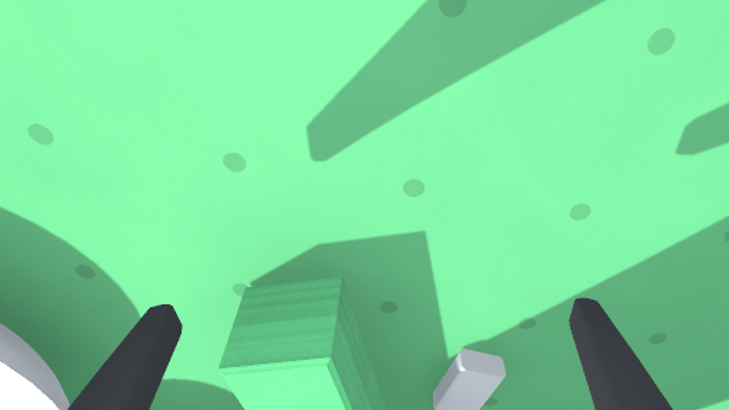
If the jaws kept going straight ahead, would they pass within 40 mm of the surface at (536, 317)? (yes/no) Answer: No.
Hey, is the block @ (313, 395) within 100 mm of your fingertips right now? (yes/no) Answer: Yes.
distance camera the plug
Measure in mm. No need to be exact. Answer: 195
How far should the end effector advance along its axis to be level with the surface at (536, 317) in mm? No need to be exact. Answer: 40
